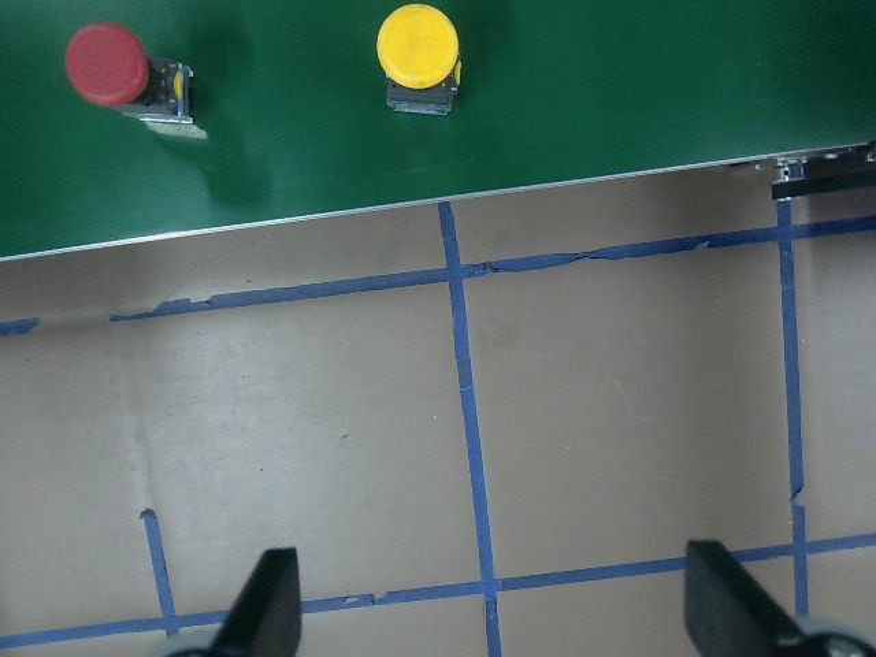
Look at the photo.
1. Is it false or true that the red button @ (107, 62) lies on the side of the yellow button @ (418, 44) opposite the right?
true
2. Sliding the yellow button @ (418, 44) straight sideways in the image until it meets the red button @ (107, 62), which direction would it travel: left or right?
left
